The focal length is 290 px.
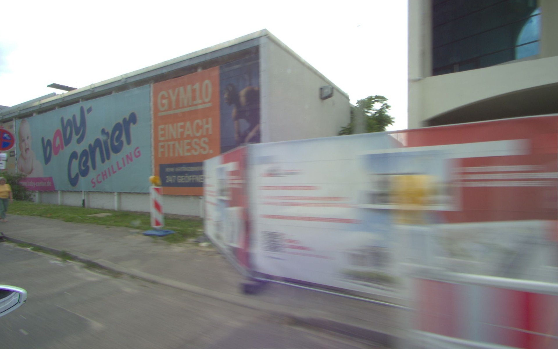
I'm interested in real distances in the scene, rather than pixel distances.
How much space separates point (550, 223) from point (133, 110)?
61.7 ft

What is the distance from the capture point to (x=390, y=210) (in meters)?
3.03

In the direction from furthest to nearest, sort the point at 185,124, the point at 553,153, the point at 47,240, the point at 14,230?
the point at 185,124 → the point at 14,230 → the point at 47,240 → the point at 553,153

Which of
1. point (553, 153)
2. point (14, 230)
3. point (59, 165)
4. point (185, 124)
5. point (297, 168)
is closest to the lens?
point (553, 153)

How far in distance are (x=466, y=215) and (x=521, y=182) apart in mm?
497

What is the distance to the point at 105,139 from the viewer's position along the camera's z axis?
60.8ft

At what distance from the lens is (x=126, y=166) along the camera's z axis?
1744 cm

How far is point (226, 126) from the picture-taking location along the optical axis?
13511 mm

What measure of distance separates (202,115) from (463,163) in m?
13.2

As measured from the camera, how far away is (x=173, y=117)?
1532cm

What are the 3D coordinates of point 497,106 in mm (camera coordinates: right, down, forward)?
(8659, -2817, 11337)

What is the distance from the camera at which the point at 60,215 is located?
36.0 feet

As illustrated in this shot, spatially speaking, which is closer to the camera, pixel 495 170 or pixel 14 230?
pixel 495 170

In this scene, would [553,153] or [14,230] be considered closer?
[553,153]

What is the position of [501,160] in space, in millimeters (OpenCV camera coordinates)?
(1995, -162, 2565)

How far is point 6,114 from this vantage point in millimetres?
26128

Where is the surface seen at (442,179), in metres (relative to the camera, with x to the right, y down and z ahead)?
(1.60, -0.01, 2.80)

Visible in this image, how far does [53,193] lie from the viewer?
23.0 metres

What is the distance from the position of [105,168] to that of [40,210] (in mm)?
6692

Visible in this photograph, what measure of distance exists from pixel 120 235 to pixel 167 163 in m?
8.66

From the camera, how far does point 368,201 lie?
10.4ft

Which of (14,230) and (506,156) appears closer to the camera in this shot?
(506,156)

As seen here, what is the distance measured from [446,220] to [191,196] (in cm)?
1391
